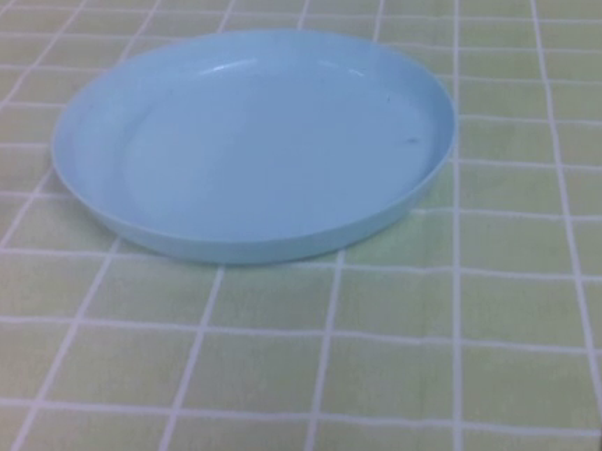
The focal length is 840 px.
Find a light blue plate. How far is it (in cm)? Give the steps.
Location: (253, 137)
Edges: (52, 148), (451, 148)
Apparent size = 451 - 52 = 399 px
True size: about 18.9 cm
Distance = focal length * true size / apparent size = 840 * 18.9 / 399 = 39.8 cm
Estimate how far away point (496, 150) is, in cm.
42.8
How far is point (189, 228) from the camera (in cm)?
37.7
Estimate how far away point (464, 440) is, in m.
0.289
